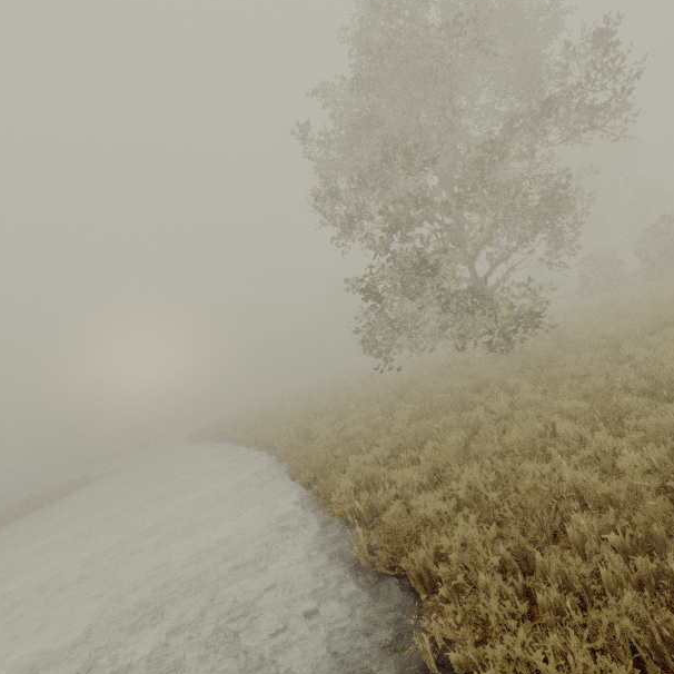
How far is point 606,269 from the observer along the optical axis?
22808 millimetres

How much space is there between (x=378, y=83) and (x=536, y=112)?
475 cm

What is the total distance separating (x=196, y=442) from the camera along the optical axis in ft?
107

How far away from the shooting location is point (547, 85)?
44.2ft

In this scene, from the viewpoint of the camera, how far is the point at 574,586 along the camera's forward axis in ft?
9.99

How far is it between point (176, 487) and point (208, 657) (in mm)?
13975

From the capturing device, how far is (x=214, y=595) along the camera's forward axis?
5.84 metres

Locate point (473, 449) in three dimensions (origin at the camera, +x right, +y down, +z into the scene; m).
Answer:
(2.32, 1.93, 5.98)

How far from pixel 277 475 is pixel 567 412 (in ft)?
27.5

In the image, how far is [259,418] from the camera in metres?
27.5

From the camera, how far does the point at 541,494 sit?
4026 mm

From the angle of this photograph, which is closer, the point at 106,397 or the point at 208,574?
the point at 208,574

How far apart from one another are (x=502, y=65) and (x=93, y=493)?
33036 mm

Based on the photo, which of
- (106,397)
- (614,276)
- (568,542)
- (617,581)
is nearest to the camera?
(617,581)

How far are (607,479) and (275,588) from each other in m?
4.91

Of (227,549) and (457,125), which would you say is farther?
(457,125)

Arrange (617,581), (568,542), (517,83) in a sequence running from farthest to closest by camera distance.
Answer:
1. (517,83)
2. (568,542)
3. (617,581)

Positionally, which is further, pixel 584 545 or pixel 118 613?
pixel 118 613

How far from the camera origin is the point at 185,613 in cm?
565

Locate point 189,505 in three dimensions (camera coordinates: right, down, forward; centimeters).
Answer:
(-516, 593, 1253)

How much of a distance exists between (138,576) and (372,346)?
33.2 ft

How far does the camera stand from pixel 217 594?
584 cm

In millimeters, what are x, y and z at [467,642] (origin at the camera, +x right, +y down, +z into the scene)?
(1070, 2502, 2869)
